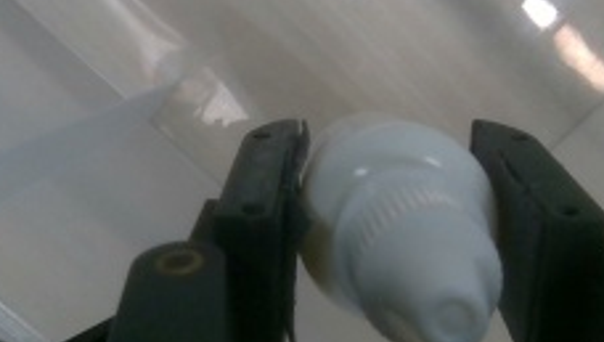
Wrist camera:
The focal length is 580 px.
[INFO] distance camera to the spot at pixel [43, 221]: 18.6 cm
[INFO] depth of the spot at pixel [409, 282]: 6.9 cm
[INFO] the spot at pixel [147, 298] z-depth: 6.5 cm
[INFO] the spot at pixel [9, 245] depth from viewpoint: 18.9 cm
[INFO] farther from lens, the spot at pixel [541, 110] or the spot at pixel [372, 255]: The spot at pixel [541, 110]
